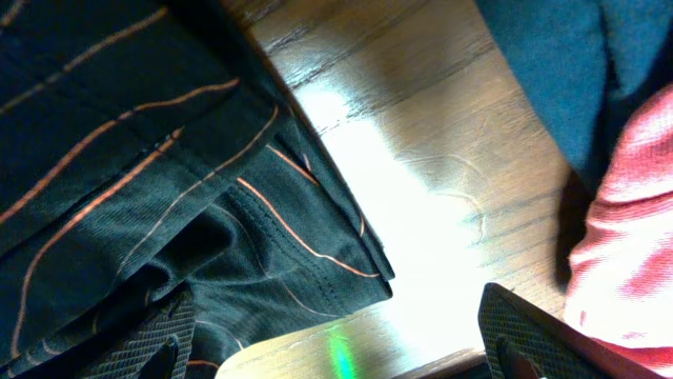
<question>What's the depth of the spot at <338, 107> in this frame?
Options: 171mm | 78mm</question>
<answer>78mm</answer>
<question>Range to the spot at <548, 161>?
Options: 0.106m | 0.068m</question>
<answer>0.106m</answer>
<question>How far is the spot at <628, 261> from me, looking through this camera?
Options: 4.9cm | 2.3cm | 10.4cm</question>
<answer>10.4cm</answer>
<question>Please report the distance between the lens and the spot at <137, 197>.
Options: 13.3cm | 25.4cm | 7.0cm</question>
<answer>7.0cm</answer>
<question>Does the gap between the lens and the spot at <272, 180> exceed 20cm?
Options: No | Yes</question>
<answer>No</answer>
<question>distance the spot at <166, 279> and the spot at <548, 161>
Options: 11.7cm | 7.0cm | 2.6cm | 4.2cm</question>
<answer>11.7cm</answer>
